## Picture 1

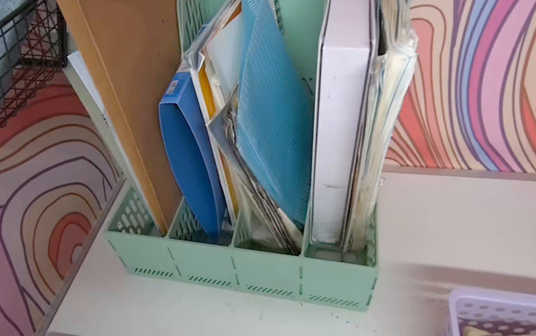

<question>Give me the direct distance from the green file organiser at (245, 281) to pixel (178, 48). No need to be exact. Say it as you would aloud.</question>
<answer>twenty-six centimetres</answer>
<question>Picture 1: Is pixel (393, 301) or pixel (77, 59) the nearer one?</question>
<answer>pixel (77, 59)</answer>
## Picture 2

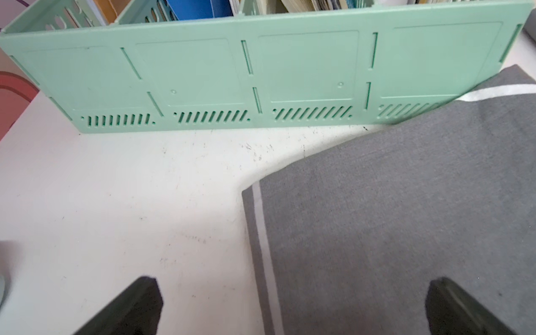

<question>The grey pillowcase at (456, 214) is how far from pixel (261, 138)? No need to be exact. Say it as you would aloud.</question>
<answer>fourteen centimetres</answer>
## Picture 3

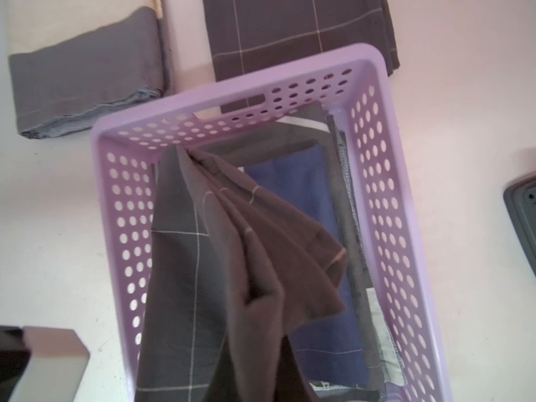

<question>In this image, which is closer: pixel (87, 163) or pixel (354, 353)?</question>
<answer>pixel (354, 353)</answer>
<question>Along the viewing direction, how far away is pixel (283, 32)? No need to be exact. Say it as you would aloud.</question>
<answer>twenty-six centimetres</answer>
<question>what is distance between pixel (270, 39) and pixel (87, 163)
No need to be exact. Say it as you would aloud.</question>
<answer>twenty-seven centimetres</answer>
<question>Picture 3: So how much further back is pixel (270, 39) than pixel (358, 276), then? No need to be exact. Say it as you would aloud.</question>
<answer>four centimetres</answer>
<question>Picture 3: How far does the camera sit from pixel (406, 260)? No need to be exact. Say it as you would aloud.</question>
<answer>nineteen centimetres</answer>
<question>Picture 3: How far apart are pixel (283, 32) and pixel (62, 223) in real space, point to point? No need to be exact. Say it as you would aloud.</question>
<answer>thirty-six centimetres</answer>
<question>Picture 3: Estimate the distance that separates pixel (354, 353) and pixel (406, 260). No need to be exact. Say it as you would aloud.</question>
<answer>nine centimetres</answer>
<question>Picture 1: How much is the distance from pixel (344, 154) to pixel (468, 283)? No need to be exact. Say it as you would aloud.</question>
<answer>twenty-four centimetres</answer>
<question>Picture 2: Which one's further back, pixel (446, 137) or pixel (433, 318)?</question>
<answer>pixel (446, 137)</answer>
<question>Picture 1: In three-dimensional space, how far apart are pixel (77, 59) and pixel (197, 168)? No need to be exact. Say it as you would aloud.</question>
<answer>sixteen centimetres</answer>
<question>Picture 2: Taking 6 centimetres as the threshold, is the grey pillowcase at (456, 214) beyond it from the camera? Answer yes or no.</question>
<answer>yes</answer>
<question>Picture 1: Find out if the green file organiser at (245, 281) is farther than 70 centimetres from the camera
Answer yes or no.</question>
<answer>no</answer>
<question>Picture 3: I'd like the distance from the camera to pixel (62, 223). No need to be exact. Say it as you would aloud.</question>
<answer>twenty-nine centimetres</answer>
